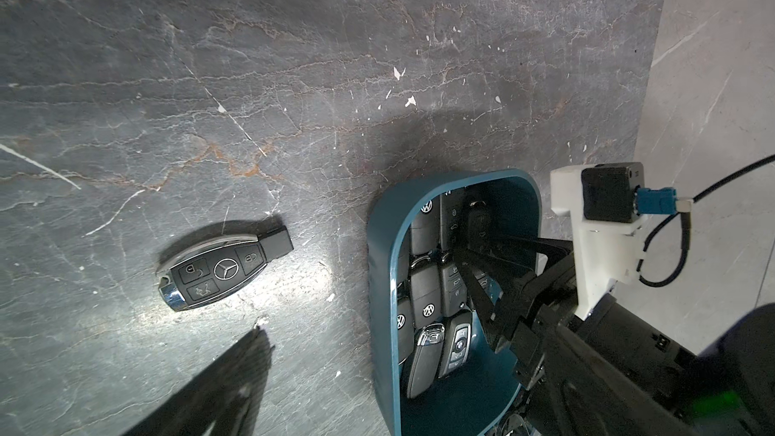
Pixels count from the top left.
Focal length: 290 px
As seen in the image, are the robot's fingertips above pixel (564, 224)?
No.
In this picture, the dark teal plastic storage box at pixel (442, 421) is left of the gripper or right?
Should be right.
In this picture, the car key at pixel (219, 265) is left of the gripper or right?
Should be left.
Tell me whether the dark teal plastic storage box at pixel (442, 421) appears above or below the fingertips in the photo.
The dark teal plastic storage box at pixel (442, 421) appears below the fingertips in the photo.
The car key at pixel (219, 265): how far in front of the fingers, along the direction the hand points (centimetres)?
Around 7.3 cm forward.
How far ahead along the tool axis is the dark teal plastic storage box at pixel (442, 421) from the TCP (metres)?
0.092 m ahead.
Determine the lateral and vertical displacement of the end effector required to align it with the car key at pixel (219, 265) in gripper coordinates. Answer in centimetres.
Move 11.5 cm left and 3.1 cm down.
